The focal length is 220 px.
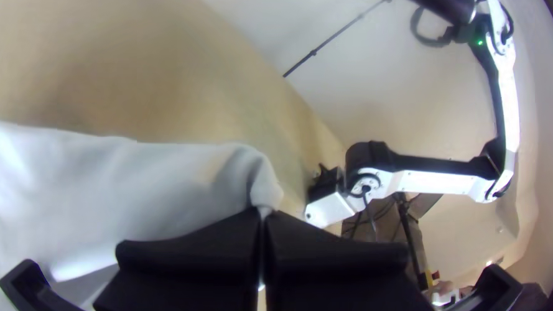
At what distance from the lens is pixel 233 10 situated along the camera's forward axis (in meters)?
1.31

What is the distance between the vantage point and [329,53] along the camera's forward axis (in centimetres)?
138.4

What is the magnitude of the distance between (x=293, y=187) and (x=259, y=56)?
0.32 metres

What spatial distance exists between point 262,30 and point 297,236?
1.64 m

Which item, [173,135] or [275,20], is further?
[275,20]

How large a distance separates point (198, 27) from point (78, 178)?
35.1cm

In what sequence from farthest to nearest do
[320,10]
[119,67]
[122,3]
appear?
1. [320,10]
2. [122,3]
3. [119,67]

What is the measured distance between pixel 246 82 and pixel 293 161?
16.3cm

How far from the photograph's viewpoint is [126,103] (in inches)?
6.97

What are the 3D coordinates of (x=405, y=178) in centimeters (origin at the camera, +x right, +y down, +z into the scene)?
(18.6, 3.3, 26.9)

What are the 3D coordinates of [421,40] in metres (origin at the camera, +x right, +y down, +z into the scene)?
(1.128, -0.871, 1.186)

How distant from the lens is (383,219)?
0.60 meters

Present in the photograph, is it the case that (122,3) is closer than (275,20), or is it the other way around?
(122,3)

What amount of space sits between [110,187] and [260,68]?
0.39 meters

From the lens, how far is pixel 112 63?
0.18 meters

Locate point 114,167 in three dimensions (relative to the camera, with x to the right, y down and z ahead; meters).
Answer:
(-0.126, 0.009, 0.132)

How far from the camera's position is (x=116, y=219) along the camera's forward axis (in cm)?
12.1

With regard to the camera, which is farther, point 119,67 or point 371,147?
point 371,147

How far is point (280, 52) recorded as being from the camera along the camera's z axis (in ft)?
4.91

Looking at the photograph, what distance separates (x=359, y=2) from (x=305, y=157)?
4.714 ft

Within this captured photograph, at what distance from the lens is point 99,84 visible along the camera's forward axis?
15.7cm

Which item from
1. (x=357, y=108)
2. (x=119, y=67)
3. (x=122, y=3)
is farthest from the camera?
(x=357, y=108)

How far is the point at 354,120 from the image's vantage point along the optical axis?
160.9 cm
